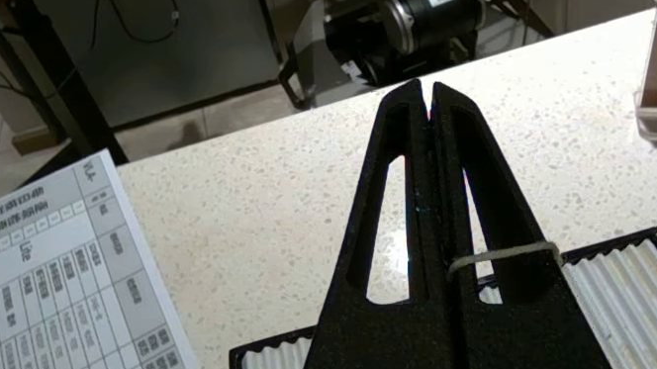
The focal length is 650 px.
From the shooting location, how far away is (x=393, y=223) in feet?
1.302

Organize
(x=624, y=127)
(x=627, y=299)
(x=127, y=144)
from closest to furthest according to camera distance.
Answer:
(x=627, y=299) → (x=624, y=127) → (x=127, y=144)

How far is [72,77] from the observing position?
51.87 inches

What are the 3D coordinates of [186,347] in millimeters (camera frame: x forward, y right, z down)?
(369, -77, 90)

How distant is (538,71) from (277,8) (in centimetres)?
140.5

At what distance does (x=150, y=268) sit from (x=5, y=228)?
12.3cm

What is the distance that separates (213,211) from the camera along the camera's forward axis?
43.3cm

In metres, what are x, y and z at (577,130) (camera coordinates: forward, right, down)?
(0.420, 0.168, -0.036)

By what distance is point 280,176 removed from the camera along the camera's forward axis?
0.441m

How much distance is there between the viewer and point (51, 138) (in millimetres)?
1799

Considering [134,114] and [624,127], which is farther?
[134,114]

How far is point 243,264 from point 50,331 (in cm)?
11.7

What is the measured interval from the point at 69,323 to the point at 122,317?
0.031 meters

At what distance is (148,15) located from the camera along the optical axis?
1650 mm

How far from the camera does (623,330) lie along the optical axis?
0.171 meters

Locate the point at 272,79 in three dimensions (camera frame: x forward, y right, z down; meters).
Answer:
(1.883, -0.159, -0.307)

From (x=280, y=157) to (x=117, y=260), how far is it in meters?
0.125

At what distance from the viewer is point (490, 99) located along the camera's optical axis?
1.490ft

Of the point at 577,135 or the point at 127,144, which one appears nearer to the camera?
the point at 577,135

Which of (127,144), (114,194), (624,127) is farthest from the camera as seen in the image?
(127,144)

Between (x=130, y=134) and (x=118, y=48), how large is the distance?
25.0 centimetres

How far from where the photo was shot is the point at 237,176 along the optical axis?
0.449 meters
